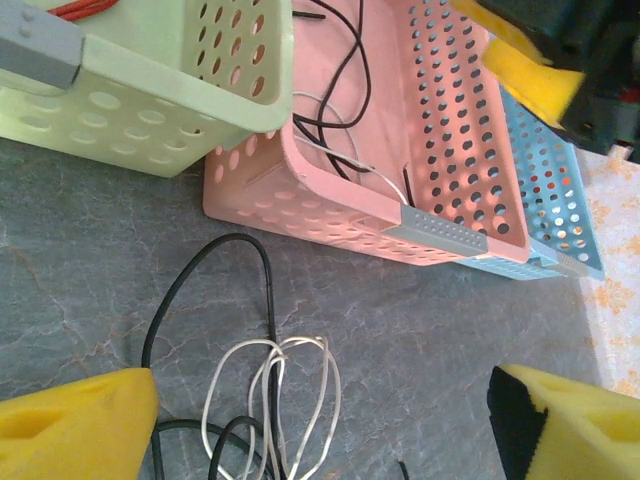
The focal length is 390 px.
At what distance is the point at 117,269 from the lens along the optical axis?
0.168 metres

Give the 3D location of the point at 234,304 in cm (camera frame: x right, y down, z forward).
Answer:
(-4.1, 3.3, 20.2)

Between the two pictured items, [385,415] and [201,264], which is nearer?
[201,264]

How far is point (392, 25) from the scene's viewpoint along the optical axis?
15.14 inches

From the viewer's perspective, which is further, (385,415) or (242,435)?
(385,415)

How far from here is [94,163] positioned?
0.561 ft

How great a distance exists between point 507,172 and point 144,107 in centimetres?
25.0

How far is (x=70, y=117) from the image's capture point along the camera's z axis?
12.9 cm

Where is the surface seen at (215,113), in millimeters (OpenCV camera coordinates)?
(-30, -38, 117)

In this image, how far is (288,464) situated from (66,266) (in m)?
0.142

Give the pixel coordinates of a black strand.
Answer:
(215, 246)

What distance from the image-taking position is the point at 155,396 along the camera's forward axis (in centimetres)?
9.6

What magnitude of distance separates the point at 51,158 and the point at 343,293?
0.174 m

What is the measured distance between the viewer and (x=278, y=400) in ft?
0.663

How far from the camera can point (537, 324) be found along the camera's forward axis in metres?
0.470

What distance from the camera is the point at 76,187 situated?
16.4 centimetres

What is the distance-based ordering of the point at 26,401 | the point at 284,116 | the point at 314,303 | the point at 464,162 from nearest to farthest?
the point at 26,401, the point at 284,116, the point at 314,303, the point at 464,162

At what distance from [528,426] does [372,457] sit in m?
0.191
